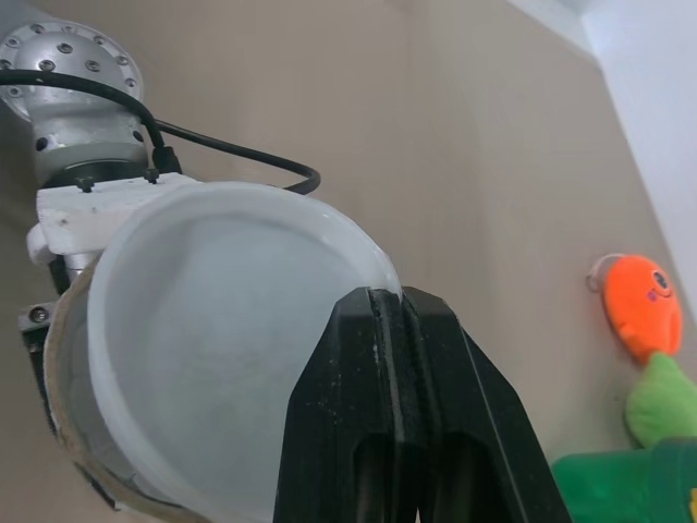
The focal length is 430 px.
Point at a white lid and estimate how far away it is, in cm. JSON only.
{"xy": [219, 283], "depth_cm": 10.0}
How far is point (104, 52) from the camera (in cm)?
19.3
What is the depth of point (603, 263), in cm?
44.4
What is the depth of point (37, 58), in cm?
17.7
